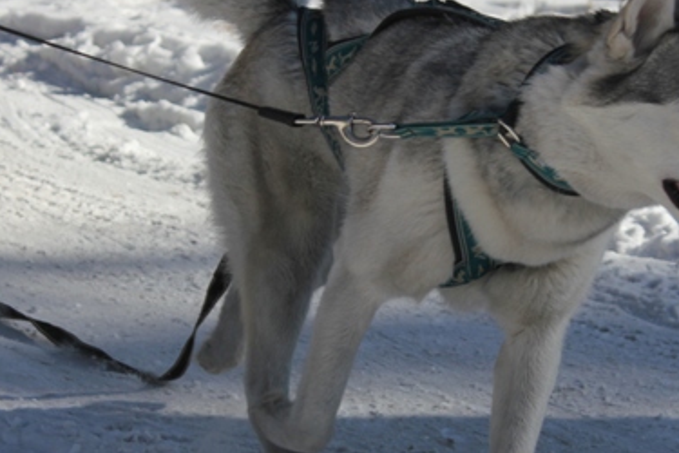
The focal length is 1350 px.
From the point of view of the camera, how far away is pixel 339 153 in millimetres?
3991

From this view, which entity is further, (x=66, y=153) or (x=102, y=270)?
(x=66, y=153)

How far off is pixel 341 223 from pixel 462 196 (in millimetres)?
748

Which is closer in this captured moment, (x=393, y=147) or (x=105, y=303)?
(x=393, y=147)

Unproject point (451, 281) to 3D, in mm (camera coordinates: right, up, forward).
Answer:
(301, -148, 3601)

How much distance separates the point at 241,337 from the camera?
15.1 feet

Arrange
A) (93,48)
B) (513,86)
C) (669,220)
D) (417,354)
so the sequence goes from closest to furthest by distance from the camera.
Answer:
(513,86) < (417,354) < (669,220) < (93,48)

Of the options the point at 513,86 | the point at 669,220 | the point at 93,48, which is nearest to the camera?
the point at 513,86

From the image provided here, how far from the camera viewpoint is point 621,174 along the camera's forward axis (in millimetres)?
3269

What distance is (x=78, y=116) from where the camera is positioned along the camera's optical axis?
7.56m

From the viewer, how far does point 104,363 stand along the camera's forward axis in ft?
15.6

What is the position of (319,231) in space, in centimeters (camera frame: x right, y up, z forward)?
(-6, -1, 429)

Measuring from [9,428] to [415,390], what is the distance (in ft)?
4.67

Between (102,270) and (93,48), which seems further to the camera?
(93,48)

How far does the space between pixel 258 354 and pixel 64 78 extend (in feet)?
14.8

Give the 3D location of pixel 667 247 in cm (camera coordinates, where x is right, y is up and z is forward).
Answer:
(149, -10, 603)

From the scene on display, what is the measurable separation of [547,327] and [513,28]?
0.84 m

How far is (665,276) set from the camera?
5741 millimetres

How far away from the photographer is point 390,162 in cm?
367

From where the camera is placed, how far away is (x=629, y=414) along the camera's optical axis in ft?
14.9

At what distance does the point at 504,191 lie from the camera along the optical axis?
3.40 m

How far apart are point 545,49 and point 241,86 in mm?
1229

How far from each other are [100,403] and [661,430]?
72.0 inches
